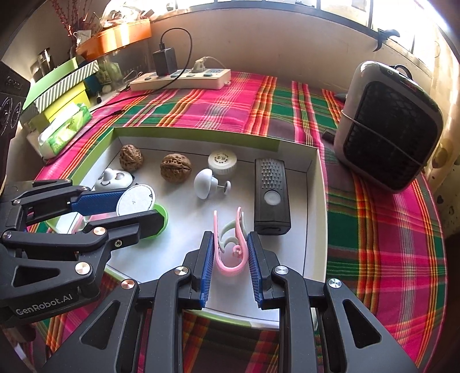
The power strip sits 0.289 meters from the camera.
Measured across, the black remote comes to 0.026 meters.
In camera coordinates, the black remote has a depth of 0.123 meters.
